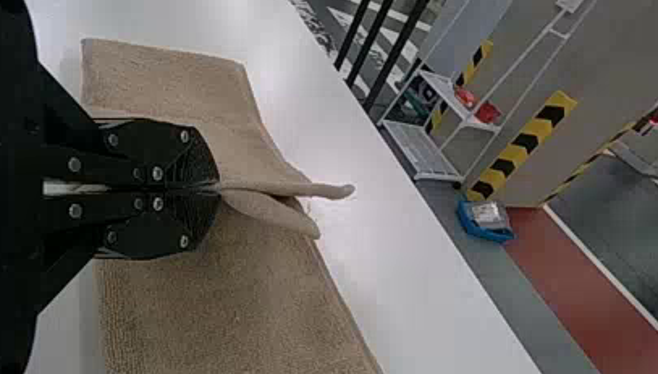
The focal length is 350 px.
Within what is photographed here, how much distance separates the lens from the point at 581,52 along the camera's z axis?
5.598 ft

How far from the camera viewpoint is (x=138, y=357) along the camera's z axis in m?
0.211

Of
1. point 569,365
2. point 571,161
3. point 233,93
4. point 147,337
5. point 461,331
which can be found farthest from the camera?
point 571,161

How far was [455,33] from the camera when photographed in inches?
94.89

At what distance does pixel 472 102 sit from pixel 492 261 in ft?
2.950

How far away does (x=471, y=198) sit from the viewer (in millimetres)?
2259

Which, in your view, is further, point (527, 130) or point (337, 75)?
point (527, 130)

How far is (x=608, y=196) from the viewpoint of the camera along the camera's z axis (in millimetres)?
3572

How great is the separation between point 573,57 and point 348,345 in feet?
6.775

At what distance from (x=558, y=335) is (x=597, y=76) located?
127.9cm

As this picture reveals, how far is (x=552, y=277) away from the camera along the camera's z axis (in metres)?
2.001

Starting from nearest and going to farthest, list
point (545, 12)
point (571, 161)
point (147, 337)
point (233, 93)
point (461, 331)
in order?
point (147, 337) < point (461, 331) < point (233, 93) < point (545, 12) < point (571, 161)

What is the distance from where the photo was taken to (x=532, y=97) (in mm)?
1906

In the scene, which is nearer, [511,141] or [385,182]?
[385,182]

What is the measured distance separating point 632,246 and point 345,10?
4117 millimetres

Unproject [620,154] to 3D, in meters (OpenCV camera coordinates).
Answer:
(4.371, -0.486, 5.126)

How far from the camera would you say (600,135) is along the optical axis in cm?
212.1

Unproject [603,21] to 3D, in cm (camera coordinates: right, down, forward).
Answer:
(130.4, -78.3, 162.1)

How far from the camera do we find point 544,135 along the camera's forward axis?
6.229ft

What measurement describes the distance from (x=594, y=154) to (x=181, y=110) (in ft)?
8.920

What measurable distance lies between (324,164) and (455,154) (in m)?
2.114

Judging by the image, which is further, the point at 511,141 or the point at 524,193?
the point at 524,193

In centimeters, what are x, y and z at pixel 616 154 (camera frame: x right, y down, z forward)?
(433.5, -48.8, 514.2)
